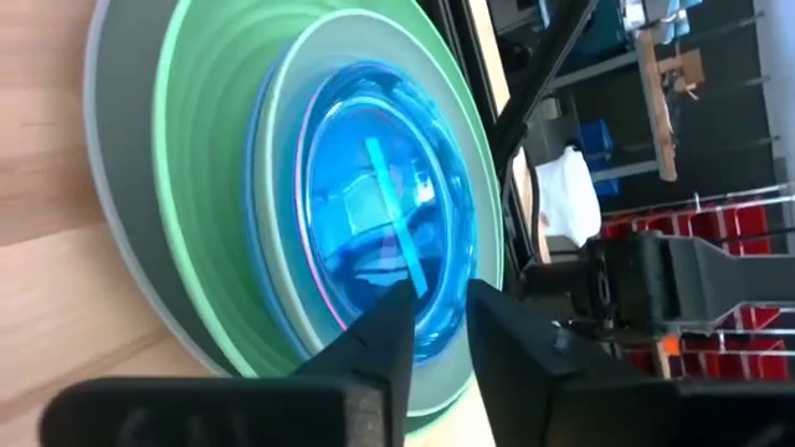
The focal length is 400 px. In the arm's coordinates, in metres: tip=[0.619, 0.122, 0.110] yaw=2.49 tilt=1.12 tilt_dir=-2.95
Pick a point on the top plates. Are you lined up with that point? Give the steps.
Top plates: at (427, 342)
Where the gripper would land, going straight down: (311, 313)
Error right in the image ≈ 0.090 m
Error up in the image ≈ -0.001 m
Image right, in the arm's axes = (cos(yaw), sin(yaw)) = (cos(2.49), sin(2.49)) = (-0.795, 0.606)
Image up, in the arm's axes = (-sin(yaw), cos(yaw)) = (-0.606, -0.795)
Move = error right * image right + error up * image up = 0.090 * (-0.795, 0.606) + (-0.001) * (-0.606, -0.795) = (-0.071, 0.055) m
Target = tip + move = (0.619, 0.122) + (-0.071, 0.055) = (0.548, 0.177) m
Distance to move = sqrt((-0.071)^2 + 0.055^2) = 0.090 m
Lined up (within 0.02 m)? 0.090 >= 0.02, so no
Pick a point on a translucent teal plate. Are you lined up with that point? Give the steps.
Translucent teal plate: at (386, 212)
Where the gripper would land, going straight down: (311, 313)
Error right in the image ≈ 0.063 m
Error up in the image ≈ 0.063 m
Image right, in the arm's axes = (cos(yaw), sin(yaw)) = (cos(2.49), sin(2.49)) = (-0.795, 0.606)
Image up, in the arm's axes = (-sin(yaw), cos(yaw)) = (-0.606, -0.795)
Move = error right * image right + error up * image up = 0.063 * (-0.795, 0.606) + 0.063 * (-0.606, -0.795) = (-0.088, -0.012) m
Target = tip + move = (0.619, 0.122) + (-0.088, -0.012) = (0.531, 0.110) m
Distance to move = sqrt((-0.088)^2 + (-0.012)^2) = 0.089 m
Lined up (within 0.02 m)? 0.089 >= 0.02, so no
